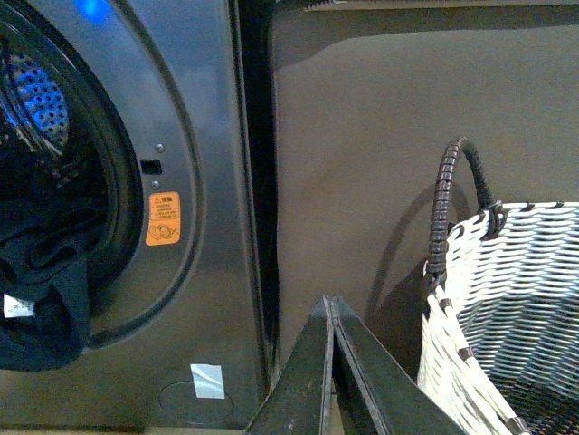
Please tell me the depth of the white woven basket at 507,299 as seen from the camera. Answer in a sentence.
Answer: The picture puts the white woven basket at 507,299 at a depth of 17.0 inches.
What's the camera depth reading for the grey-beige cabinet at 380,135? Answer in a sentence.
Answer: From where the picture was taken, the grey-beige cabinet at 380,135 is about 13.0 inches away.
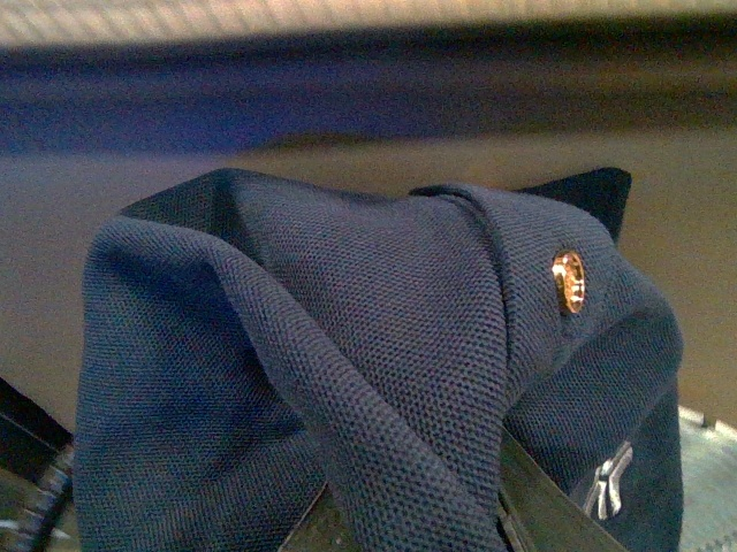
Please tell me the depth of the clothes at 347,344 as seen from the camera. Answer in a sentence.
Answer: The picture puts the clothes at 347,344 at a depth of 2.8 inches.
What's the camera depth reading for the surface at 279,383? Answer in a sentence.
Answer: From where the picture was taken, the surface at 279,383 is about 2.7 inches away.
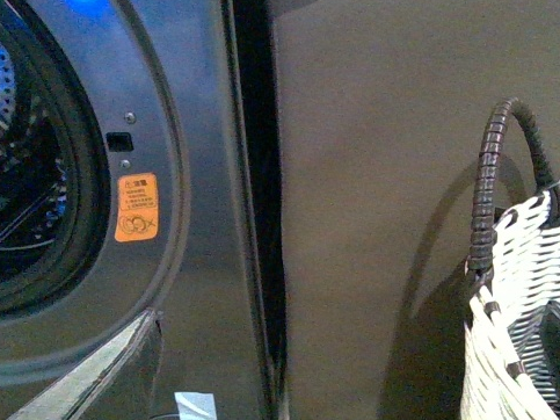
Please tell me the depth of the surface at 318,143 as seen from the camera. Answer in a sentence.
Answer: The picture puts the surface at 318,143 at a depth of 14.0 inches.
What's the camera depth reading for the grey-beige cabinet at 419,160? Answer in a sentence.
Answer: From where the picture was taken, the grey-beige cabinet at 419,160 is about 14.0 inches away.
